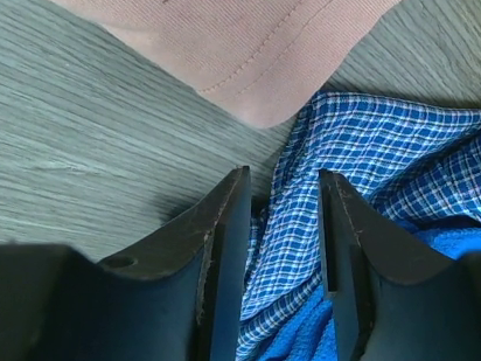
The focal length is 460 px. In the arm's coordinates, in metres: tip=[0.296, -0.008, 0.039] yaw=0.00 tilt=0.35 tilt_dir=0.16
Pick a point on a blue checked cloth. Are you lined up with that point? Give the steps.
Blue checked cloth: pixel (429, 165)
Going straight down, the gripper lands at: (262, 122)
Offset right in the image ~ 0.076 m
Offset up in the image ~ -0.046 m
Image right, in the arm's axes = (cos(yaw), sin(yaw)) = (cos(0.00), sin(0.00)) = (1.000, 0.000)
Image up, in the arm's axes = (-sin(yaw), cos(yaw)) = (0.000, 1.000)
Move = offset right * image right + offset up * image up = 0.076 * (1.000, 0.000) + (-0.046) * (0.000, 1.000) = (0.076, -0.046) m
Target = tip + move = (0.296, -0.008) + (0.076, -0.046) = (0.372, -0.054) m
Distance to move = sqrt(0.076**2 + (-0.046)**2) = 0.089 m
Lined up (within 0.02 m)? 0.089 >= 0.02, so no
